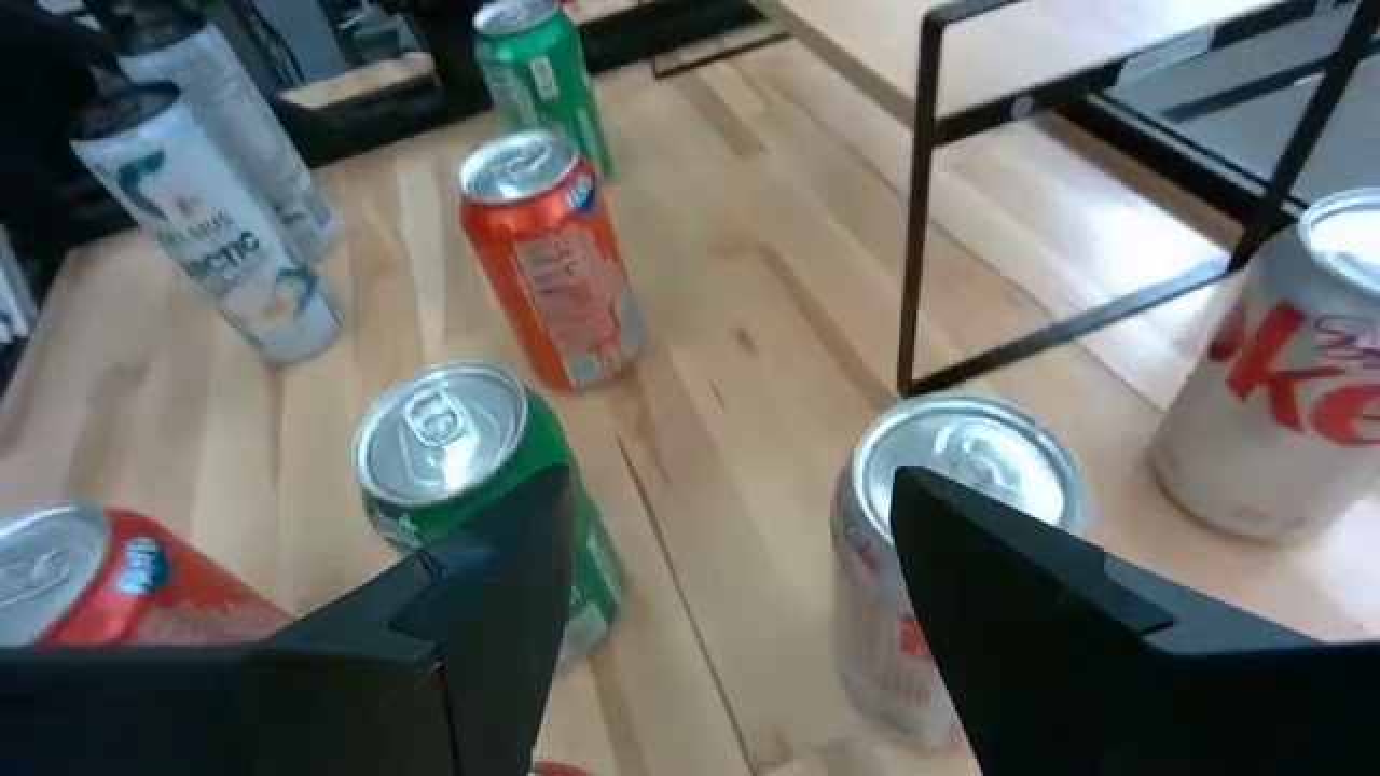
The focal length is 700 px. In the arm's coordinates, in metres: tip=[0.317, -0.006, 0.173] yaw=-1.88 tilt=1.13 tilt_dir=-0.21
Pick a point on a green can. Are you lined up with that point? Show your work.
Green can: pixel (529, 52)
Spot straight below the gripper: below the image
Offset right in the image: about -0.117 m
Offset up in the image: about 0.365 m
Image right, in the arm's axes = (cos(yaw), sin(yaw)) = (cos(-1.88), sin(-1.88)) = (-0.304, -0.953)
Image up, in the arm's axes = (-sin(yaw), cos(yaw)) = (0.953, -0.304)
Move = offset right * image right + offset up * image up = -0.117 * (-0.304, -0.953) + 0.365 * (0.953, -0.304) = (0.383, 0.001) m
Goal = tip + move = (0.317, -0.006) + (0.383, 0.001) = (0.700, -0.005) m
Distance to move = sqrt(0.383^2 + 0.001^2) = 0.383 m
Lined up (within 0.02 m)? 0.383 >= 0.02, so no
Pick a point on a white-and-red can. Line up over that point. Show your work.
White-and-red can: pixel (1266, 440)
Spot straight below the gripper: below the image
Offset right in the image: about 0.161 m
Offset up in the image: about 0.083 m
Image right, in the arm's axes = (cos(yaw), sin(yaw)) = (cos(-1.88), sin(-1.88)) = (-0.304, -0.953)
Image up, in the arm's axes = (-sin(yaw), cos(yaw)) = (0.953, -0.304)
Move = offset right * image right + offset up * image up = 0.161 * (-0.304, -0.953) + 0.083 * (0.953, -0.304) = (0.030, -0.179) m
Goal = tip + move = (0.317, -0.006) + (0.030, -0.179) = (0.347, -0.185) m
Distance to move = sqrt(0.030^2 + (-0.179)^2) = 0.181 m
Lined up before moving (within 0.02 m)? 0.181 >= 0.02, so no
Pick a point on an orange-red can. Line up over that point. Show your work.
Orange-red can: pixel (533, 208)
Spot straight below the gripper: below the image
Offset right in the image: about -0.086 m
Offset up in the image: about 0.192 m
Image right, in the arm's axes = (cos(yaw), sin(yaw)) = (cos(-1.88), sin(-1.88)) = (-0.304, -0.953)
Image up, in the arm's axes = (-sin(yaw), cos(yaw)) = (0.953, -0.304)
Move = offset right * image right + offset up * image up = -0.086 * (-0.304, -0.953) + 0.192 * (0.953, -0.304) = (0.209, 0.024) m
Goal = tip + move = (0.317, -0.006) + (0.209, 0.024) = (0.526, 0.018) m
Distance to move = sqrt(0.209^2 + 0.024^2) = 0.210 m
Lined up before moving (within 0.02 m)? 0.210 >= 0.02, so no
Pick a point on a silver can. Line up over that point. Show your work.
Silver can: pixel (145, 149)
Spot straight below the gripper: below the image
Offset right in the image: about -0.272 m
Offset up in the image: about 0.238 m
Image right, in the arm's axes = (cos(yaw), sin(yaw)) = (cos(-1.88), sin(-1.88)) = (-0.304, -0.953)
Image up, in the arm's axes = (-sin(yaw), cos(yaw)) = (0.953, -0.304)
Move = offset right * image right + offset up * image up = -0.272 * (-0.304, -0.953) + 0.238 * (0.953, -0.304) = (0.310, 0.187) m
Goal = tip + move = (0.317, -0.006) + (0.310, 0.187) = (0.627, 0.181) m
Distance to move = sqrt(0.310^2 + 0.187^2) = 0.362 m
Lined up before moving (within 0.02 m)? 0.362 >= 0.02, so no
